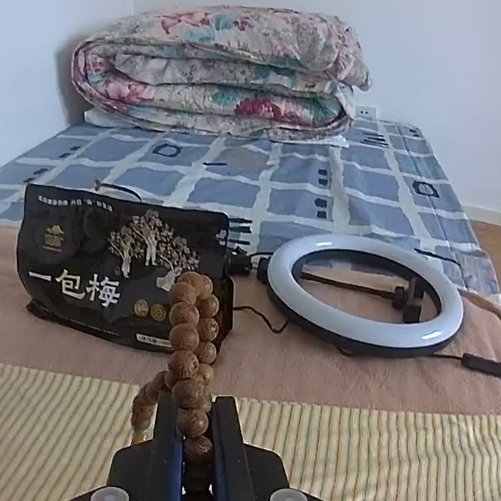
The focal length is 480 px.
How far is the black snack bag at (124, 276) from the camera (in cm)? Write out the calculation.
Physical span ≈ 14.5 cm
Endpoints: (114, 340), (137, 202)
Span in pixels = sqrt((137 - 114)^2 + (340 - 202)^2) = 140 px
Depth = focal length * physical span / span in pixels = 480 * 14.5 / 140 = 49.7 cm
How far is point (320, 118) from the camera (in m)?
1.081
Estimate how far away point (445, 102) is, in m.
1.349
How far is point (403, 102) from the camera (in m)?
1.402
